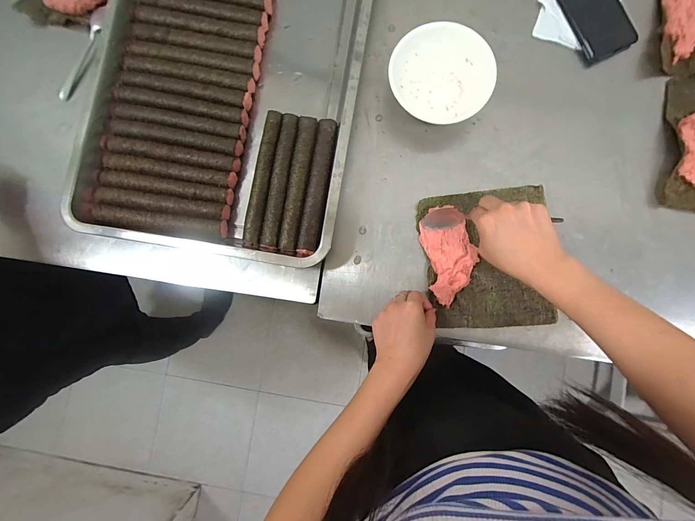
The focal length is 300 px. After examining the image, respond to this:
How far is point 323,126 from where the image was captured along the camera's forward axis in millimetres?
444

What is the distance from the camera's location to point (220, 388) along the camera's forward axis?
46.52 inches

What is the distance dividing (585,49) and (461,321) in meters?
0.451

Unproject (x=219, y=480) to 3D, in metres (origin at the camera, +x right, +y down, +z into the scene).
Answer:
(-0.489, 0.843, 1.157)

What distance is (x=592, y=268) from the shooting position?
0.440 m

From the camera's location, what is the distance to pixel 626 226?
0.442m

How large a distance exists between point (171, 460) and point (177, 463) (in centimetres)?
3.2

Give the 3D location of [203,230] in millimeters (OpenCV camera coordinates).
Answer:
(-208, -44, 437)

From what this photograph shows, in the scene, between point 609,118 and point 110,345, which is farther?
point 110,345

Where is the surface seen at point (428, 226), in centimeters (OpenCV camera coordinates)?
(11.9, -4.9, 44.4)

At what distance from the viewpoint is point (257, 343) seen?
3.847ft

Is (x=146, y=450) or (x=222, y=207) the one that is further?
(x=146, y=450)

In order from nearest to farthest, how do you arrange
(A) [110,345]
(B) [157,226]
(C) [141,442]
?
(B) [157,226]
(A) [110,345]
(C) [141,442]

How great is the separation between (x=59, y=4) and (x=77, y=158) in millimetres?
260

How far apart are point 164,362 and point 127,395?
42.5 centimetres

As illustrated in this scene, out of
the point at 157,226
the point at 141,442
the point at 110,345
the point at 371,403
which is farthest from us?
the point at 141,442

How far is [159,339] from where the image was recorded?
3.017 feet

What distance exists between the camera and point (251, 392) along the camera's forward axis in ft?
3.852

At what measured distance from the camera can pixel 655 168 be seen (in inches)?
17.44

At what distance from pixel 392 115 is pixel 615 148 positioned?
33.7 cm

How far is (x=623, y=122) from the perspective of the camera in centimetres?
45.9

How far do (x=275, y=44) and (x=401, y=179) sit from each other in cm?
29.6

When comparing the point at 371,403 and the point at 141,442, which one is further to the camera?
the point at 141,442
